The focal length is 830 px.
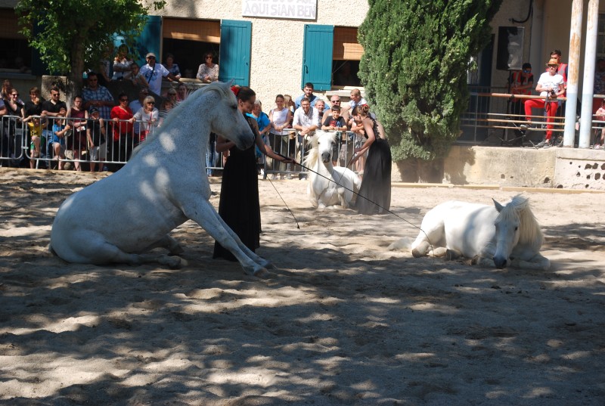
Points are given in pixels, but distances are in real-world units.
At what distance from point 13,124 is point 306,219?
7321 mm

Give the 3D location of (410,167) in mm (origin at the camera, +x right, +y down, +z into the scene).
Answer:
(2366, -780, 18203)

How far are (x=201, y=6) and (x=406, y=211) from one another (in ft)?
31.2

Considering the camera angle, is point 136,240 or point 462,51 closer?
point 136,240

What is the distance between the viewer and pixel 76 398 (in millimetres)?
4523

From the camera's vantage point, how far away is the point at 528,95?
18781 millimetres

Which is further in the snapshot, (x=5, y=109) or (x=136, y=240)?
(x=5, y=109)

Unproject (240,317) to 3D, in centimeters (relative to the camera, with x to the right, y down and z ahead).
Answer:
(-46, 86, 620)

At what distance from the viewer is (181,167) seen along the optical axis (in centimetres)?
776

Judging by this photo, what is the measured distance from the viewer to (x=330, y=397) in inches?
184

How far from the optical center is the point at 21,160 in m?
16.4

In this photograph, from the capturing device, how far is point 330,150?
13.1m

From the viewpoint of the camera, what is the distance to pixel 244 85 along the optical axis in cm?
2016

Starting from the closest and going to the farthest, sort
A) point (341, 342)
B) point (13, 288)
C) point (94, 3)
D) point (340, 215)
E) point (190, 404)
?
point (190, 404)
point (341, 342)
point (13, 288)
point (340, 215)
point (94, 3)

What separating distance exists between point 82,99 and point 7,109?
1495mm

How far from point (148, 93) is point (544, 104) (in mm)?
8792

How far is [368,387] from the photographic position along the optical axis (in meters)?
4.82

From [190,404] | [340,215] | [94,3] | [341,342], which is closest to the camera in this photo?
[190,404]

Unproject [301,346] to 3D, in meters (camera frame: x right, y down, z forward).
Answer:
(-0.01, 0.97, 5.59)

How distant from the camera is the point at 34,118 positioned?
1606cm

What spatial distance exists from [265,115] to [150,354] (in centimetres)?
1136

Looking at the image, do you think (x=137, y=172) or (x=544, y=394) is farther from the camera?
(x=137, y=172)

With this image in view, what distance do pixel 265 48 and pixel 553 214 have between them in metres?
9.48
